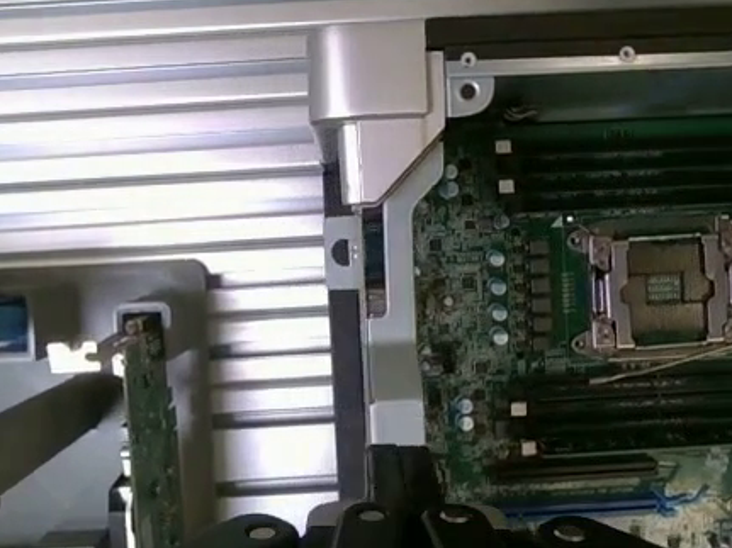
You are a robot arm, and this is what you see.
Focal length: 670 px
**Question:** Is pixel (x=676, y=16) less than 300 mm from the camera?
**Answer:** Yes

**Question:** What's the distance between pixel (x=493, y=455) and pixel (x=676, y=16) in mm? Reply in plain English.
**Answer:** Roughly 238 mm in a straight line.

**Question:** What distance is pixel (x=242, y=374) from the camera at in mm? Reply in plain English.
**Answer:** Its depth is about 378 mm.

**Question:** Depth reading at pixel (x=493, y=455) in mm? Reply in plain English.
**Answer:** Its depth is about 364 mm.

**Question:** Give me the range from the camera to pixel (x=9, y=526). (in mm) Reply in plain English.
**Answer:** 371 mm or so.

